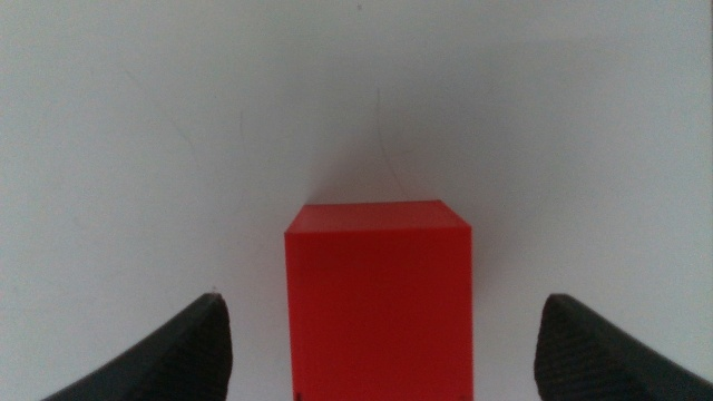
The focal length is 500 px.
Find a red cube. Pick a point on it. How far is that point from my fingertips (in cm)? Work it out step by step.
Where the fingertips would meet: at (384, 333), depth: about 11.9 cm
Red cube: at (380, 291), depth: about 13.5 cm
Ahead = object depth - fingertip depth = 13.5 - 11.9 = 1.6 cm
Right of the fingertips: about 0.0 cm
Down from the fingertips: about -0.7 cm
Straight-line distance = sqrt(ahead^2 + right^2 + down^2) = sqrt(1.6^2 + 0.0^2 + (-0.7)^2) = 1.7 cm
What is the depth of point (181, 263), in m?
0.176
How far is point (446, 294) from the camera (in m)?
0.135
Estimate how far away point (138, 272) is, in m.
0.176
